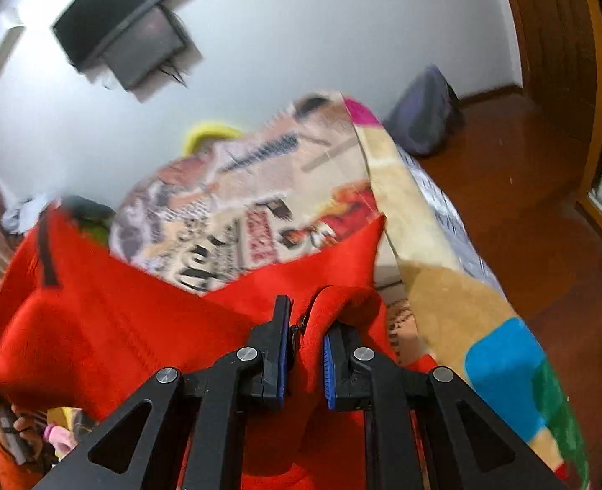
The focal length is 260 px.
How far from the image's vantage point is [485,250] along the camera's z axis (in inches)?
27.82

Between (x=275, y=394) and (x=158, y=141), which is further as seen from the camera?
(x=158, y=141)

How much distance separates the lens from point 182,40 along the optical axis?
0.776m

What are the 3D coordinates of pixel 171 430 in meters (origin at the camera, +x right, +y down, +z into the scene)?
(-0.035, 0.050, 0.050)

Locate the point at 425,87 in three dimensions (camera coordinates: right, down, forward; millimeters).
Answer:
(569, -713, 913)

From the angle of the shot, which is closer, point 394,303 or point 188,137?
point 394,303

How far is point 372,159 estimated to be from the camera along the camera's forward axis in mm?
485

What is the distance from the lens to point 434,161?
104.9cm

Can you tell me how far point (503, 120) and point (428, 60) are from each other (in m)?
0.555

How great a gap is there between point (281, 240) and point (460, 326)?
0.281 m

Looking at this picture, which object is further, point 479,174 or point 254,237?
point 479,174

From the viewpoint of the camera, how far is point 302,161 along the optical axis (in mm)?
522

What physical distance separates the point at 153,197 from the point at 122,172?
97.6 centimetres

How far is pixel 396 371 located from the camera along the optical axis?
0.068 m

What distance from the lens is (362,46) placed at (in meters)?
0.967

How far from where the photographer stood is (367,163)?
480 mm

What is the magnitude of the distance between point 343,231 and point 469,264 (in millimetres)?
232
